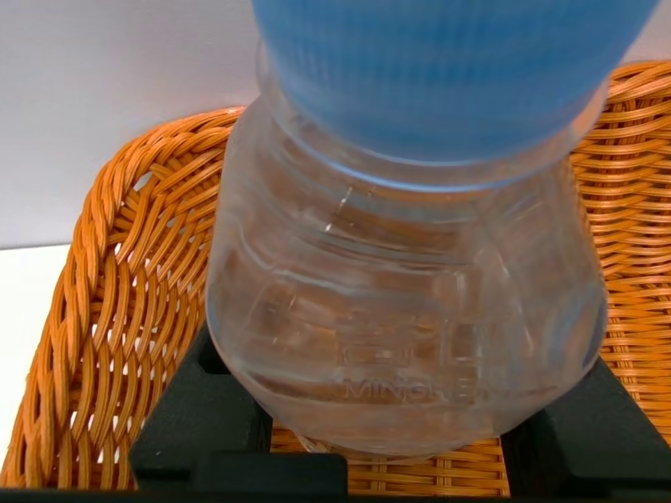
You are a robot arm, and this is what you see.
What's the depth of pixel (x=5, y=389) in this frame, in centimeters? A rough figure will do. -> The depth is 22 centimeters.
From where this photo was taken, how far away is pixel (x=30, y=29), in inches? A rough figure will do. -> That's 5 inches.
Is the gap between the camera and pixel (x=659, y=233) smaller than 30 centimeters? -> yes
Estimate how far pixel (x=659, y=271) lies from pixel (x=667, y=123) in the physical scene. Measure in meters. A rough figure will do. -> About 0.07 meters, straight-line.
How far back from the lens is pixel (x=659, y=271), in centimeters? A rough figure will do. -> Depth: 19 centimeters.
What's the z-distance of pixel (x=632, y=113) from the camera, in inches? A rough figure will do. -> Pixel (x=632, y=113) sits about 6 inches away.
